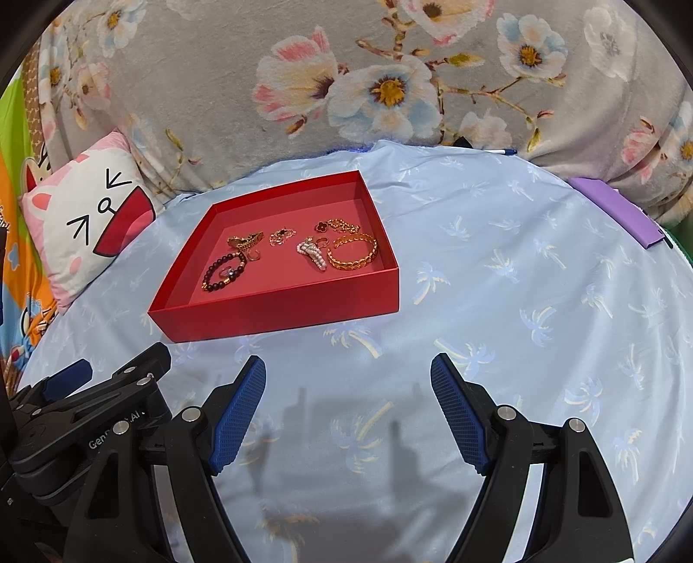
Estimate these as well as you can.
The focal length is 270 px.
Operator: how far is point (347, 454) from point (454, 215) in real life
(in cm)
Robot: The distance is about 31.5 cm.
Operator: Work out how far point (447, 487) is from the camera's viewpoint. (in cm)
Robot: It's roughly 12.6 cm from the lens.
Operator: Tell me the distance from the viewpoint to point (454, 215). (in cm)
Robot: Maybe 33.7 cm.
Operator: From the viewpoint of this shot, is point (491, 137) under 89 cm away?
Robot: yes
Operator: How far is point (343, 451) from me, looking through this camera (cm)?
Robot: Depth: 15.6 cm.
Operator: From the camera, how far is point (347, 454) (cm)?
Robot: Estimated at 15.5 cm.
